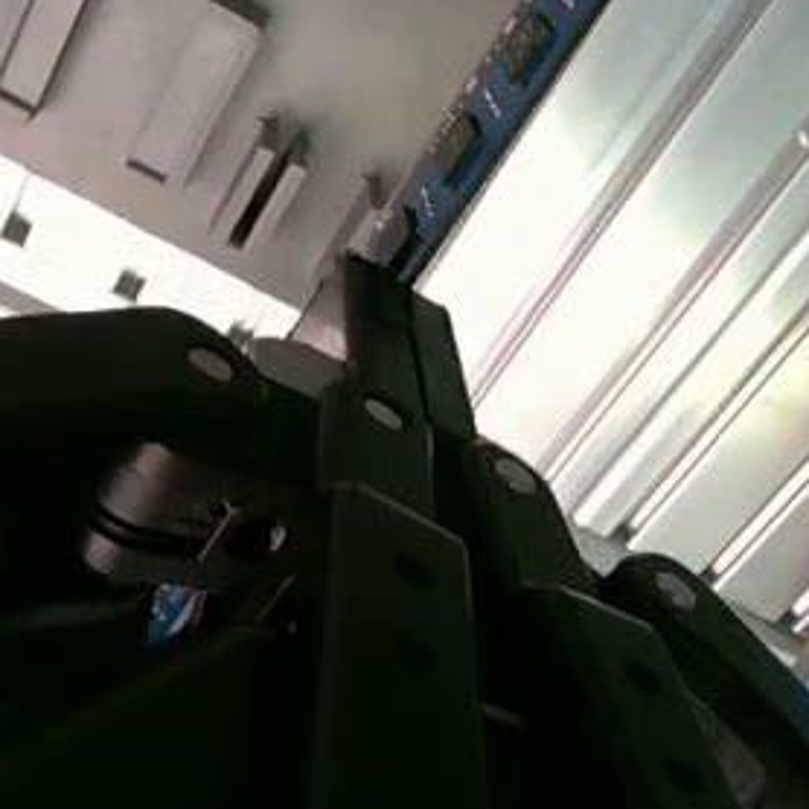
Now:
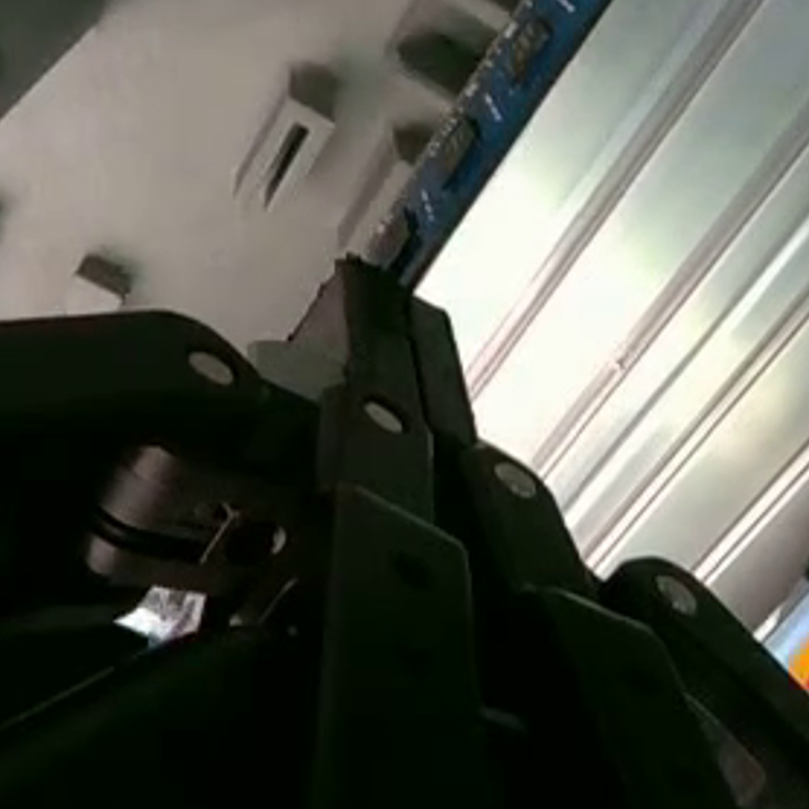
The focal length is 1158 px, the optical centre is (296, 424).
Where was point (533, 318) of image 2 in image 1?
[720, 71]
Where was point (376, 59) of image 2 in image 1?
out of view
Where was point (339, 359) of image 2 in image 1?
moved
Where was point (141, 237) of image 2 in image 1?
out of view
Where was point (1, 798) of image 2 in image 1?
on the gripper
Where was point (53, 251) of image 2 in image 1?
out of view
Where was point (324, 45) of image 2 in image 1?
out of view
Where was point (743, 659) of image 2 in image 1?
on the gripper
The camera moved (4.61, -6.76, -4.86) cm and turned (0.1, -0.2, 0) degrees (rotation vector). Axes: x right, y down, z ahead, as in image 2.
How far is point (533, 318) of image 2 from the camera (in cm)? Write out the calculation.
Match in image 1: (720, 71)
Lens distortion: small
Corrected for the turn = (720, 71) rotated by (-0.1, 0.2, 0) degrees = (724, 73)
Disparity in y = 73 − 318 = -245 px
Pixels from centre = 73 − 424 = -351 px
Depth = (focal length × move down − pixels from centre × move ahead) ÷ disparity = (1158 × (-6.76) − (-351) × (-4.86)) ÷ (-245) = (-7828.08 − 1705.86) ÷ (-245) = -9533.94 ÷ (-245) = 38.9 cm
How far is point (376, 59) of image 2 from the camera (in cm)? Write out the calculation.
Match in image 1: out of view, so can't triangulate
Depth by eye ≈ 33.8 cm
